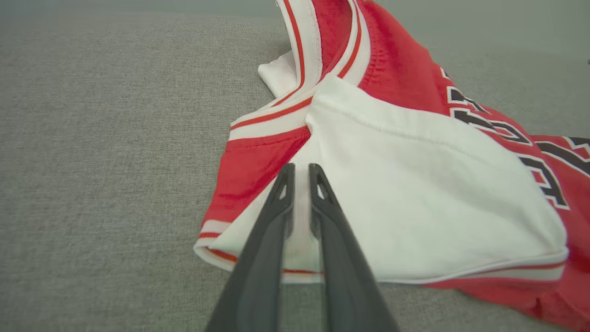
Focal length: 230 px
**Find the real distance, not the image one, between the surface at <186, 253> and the garment at pixel <415, 184>. Use inches. Return JSON.**
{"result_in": 4.6}

**Find the real distance, not the image one, between the surface at <145, 273> and the surface at <493, 296>. Use inches. Return JSON.**
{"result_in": 6.7}

**Find the real distance, not the image one, between the surface at <190, 83> and the surface at <520, 170>. Use inches. Return JSON.**
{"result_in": 8.1}

**Find the real distance, not the image one, between the surface at <253, 80> and the surface at <237, 173>. Use inches. Return JSON.**
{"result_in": 3.4}

**what is distance of the garment at pixel <415, 184> to the camera
Use inches. Return JSON.**
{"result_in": 4.4}

**what depth is the surface at <493, 296> at
Use inches. Return JSON.**
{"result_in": 4.3}

